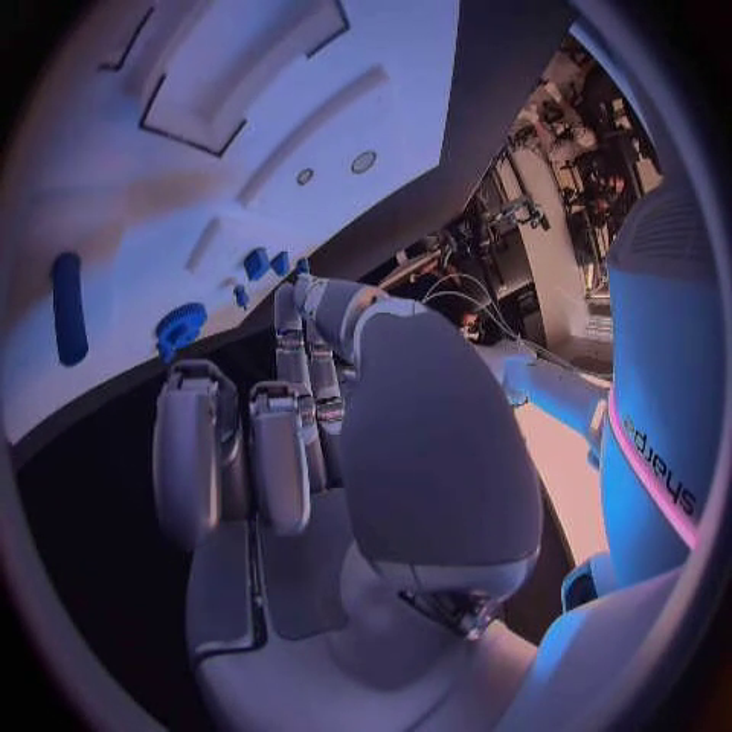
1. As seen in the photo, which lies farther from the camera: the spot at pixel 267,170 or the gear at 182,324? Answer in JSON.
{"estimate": "gear at 182,324"}
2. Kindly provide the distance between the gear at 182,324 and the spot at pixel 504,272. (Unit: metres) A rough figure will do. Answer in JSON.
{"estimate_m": 1.57}
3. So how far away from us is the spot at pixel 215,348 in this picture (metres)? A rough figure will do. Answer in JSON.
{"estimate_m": 0.41}
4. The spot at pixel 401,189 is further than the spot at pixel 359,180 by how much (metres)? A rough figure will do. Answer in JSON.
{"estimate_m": 0.07}
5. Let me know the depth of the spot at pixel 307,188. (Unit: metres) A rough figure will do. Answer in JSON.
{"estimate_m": 0.13}
